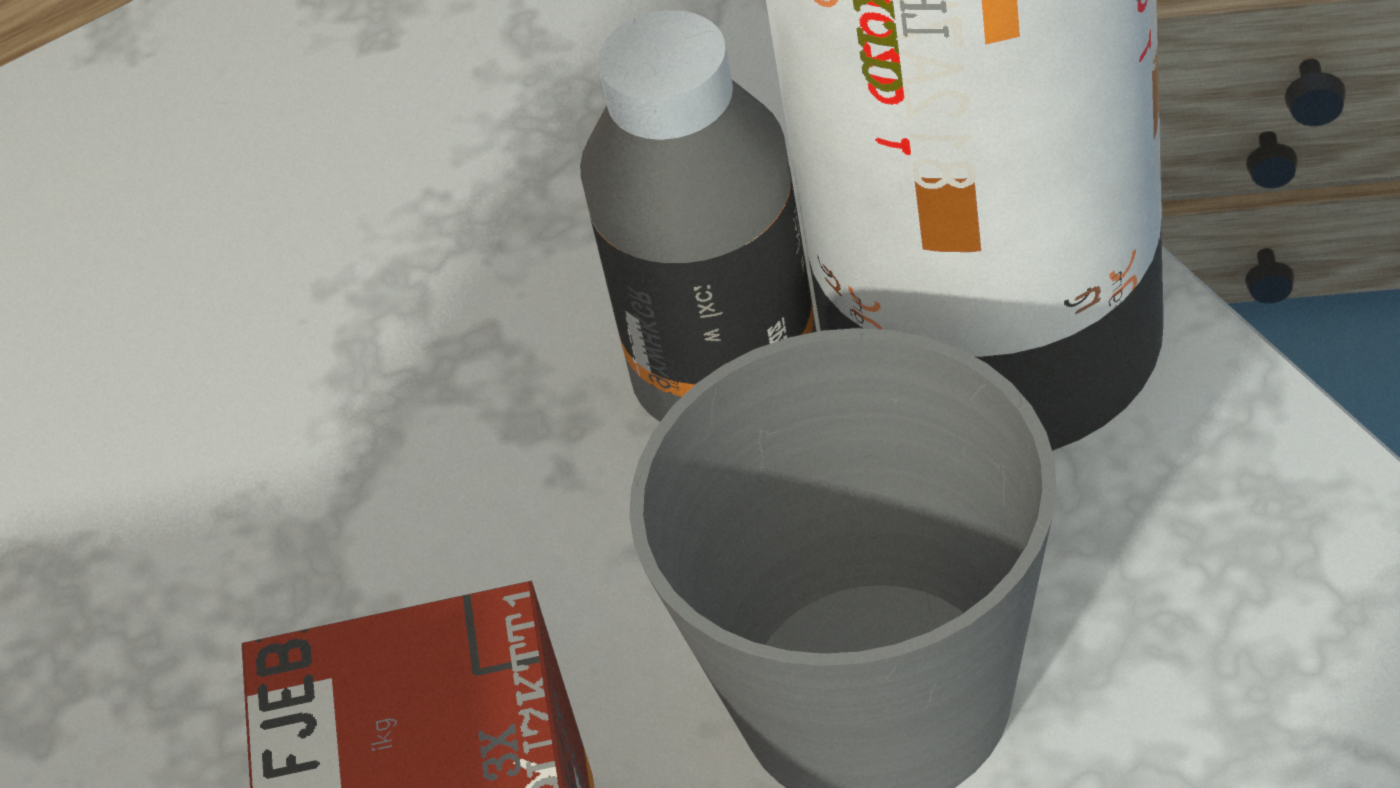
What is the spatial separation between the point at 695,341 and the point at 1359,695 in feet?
0.588

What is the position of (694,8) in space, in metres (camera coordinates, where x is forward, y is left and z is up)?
(0.821, 0.002, 0.114)

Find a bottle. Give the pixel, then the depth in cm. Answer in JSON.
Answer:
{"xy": [690, 208], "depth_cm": 65.4}

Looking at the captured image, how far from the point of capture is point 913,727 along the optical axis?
597 millimetres

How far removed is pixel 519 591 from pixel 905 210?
126 millimetres

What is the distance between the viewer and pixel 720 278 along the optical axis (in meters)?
0.669

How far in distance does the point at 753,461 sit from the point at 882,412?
3.2 centimetres

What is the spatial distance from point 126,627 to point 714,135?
0.643 ft

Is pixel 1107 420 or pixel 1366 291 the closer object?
pixel 1107 420

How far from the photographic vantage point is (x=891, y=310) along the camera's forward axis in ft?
2.173

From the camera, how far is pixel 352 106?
81.5cm

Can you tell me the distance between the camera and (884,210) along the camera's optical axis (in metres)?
0.636

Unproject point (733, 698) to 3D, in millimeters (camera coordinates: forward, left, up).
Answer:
(606, -7, -66)

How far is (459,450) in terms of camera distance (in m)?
0.722

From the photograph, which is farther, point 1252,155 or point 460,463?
point 1252,155

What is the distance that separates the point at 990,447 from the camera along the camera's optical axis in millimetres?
621

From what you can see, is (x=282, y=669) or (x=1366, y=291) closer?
(x=282, y=669)

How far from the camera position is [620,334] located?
707 mm
